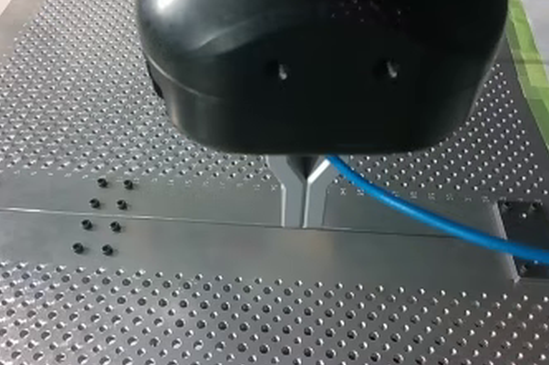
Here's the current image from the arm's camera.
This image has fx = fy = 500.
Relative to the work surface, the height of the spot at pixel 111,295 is 0.0 inches.
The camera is 17.2 inches above the work surface.
